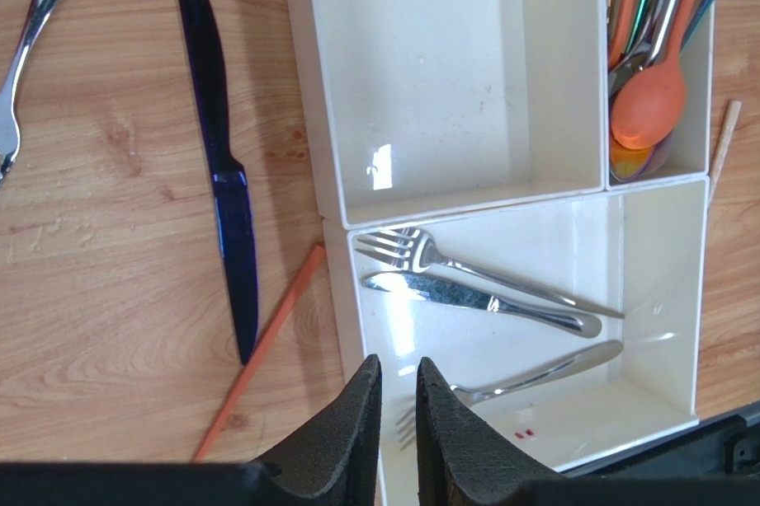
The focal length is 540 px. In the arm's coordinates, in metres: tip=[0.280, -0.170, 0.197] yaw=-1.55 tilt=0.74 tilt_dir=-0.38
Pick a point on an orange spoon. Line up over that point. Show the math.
Orange spoon: at (652, 99)
Going straight down, the gripper lands at: (296, 272)
Error right in the picture ≈ 0.181 m
Error up in the picture ≈ 0.099 m
Picture right, in the arm's axes = (cos(yaw), sin(yaw)) = (cos(-1.55), sin(-1.55)) = (0.021, -1.000)
Picture up, in the arm's axes = (-sin(yaw), cos(yaw)) = (1.000, 0.021)
Move = error right × picture right + error up × picture up = 0.181 × (0.021, -1.000) + 0.099 × (1.000, 0.021) = (0.103, -0.179) m
Target = tip + move = (0.280, -0.170) + (0.103, -0.179) = (0.383, -0.349) m
Length of the move = √(0.103² + (-0.179)²) = 0.207 m
Lined up to begin with (within 0.02 m)? 0.207 ≥ 0.02, so no
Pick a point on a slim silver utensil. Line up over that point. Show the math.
Slim silver utensil: at (582, 360)
Going straight down, the gripper lands at: (296, 272)
Error right in the picture ≈ 0.212 m
Error up in the picture ≈ -0.076 m
Picture right, in the arm's axes = (cos(yaw), sin(yaw)) = (cos(-1.55), sin(-1.55)) = (0.021, -1.000)
Picture up, in the arm's axes = (-sin(yaw), cos(yaw)) = (1.000, 0.021)
Move = error right × picture right + error up × picture up = 0.212 × (0.021, -1.000) + (-0.076) × (1.000, 0.021) = (-0.072, -0.214) m
Target = tip + move = (0.280, -0.170) + (-0.072, -0.214) = (0.208, -0.384) m
Length of the move = √((-0.072)² + (-0.214)²) = 0.226 m
Lined up to begin with (within 0.02 m)? 0.226 ≥ 0.02, so no
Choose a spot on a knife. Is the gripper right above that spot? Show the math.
Knife: at (417, 286)
Going straight down, the gripper lands at: (296, 272)
Error right in the picture ≈ 0.075 m
Error up in the picture ≈ -0.012 m
Picture right, in the arm's axes = (cos(yaw), sin(yaw)) = (cos(-1.55), sin(-1.55)) = (0.021, -1.000)
Picture up, in the arm's axes = (-sin(yaw), cos(yaw)) = (1.000, 0.021)
Move = error right × picture right + error up × picture up = 0.075 × (0.021, -1.000) + (-0.012) × (1.000, 0.021) = (-0.010, -0.075) m
Target = tip + move = (0.280, -0.170) + (-0.010, -0.075) = (0.270, -0.245) m
Length of the move = √((-0.010)² + (-0.075)²) = 0.076 m
Lined up (within 0.02 m)? 0.076 ≥ 0.02, so no
